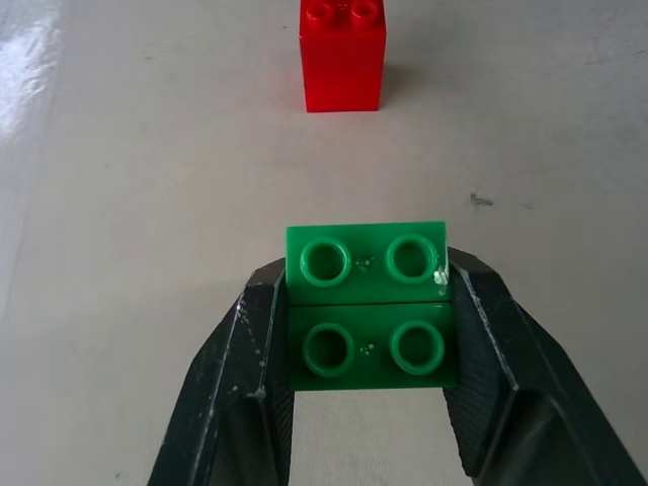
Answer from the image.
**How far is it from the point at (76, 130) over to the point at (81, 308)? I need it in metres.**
0.080 metres

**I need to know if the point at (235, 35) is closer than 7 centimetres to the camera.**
no

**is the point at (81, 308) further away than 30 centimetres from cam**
no

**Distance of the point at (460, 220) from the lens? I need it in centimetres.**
14.5 centimetres

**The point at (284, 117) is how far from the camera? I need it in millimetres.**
166 millimetres

